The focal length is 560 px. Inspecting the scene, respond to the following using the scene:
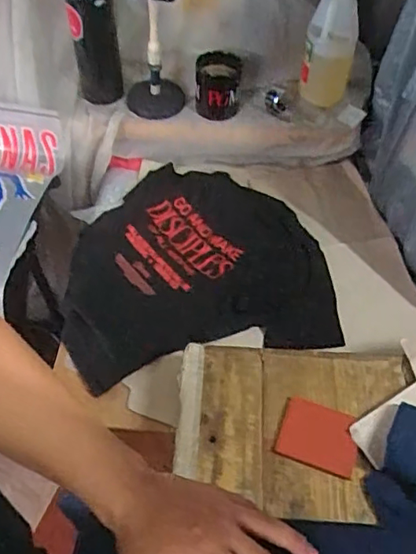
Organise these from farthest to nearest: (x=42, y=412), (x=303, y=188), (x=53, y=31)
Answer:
(x=303, y=188)
(x=53, y=31)
(x=42, y=412)

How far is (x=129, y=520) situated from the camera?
450 mm

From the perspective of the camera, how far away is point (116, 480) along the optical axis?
455mm

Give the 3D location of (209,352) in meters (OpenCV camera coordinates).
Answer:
(0.002, 0.105, 0.791)

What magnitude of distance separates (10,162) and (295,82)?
0.599 meters

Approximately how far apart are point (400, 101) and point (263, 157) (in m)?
0.293

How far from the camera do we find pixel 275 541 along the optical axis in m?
0.476

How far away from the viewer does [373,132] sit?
109.9 centimetres

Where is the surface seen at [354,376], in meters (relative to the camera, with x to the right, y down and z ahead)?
(0.195, 0.133, 0.759)

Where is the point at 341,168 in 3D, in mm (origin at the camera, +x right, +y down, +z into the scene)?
(275, -223, 1146)

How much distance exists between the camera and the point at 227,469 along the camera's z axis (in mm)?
679

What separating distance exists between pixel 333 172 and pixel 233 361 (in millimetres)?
530

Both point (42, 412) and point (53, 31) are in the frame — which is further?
point (53, 31)

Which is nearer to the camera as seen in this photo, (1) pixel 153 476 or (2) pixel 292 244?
(1) pixel 153 476

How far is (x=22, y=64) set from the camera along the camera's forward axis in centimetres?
102.3

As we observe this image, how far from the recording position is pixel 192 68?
1.084 metres

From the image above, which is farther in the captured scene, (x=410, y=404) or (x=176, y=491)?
(x=410, y=404)

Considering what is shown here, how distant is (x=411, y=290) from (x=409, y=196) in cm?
16.1

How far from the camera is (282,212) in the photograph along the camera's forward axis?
3.524ft

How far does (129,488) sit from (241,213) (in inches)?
27.85

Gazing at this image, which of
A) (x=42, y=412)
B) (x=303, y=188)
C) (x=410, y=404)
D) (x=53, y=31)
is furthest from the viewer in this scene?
(x=303, y=188)

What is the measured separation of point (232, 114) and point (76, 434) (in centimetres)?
79.9

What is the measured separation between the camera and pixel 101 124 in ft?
3.394
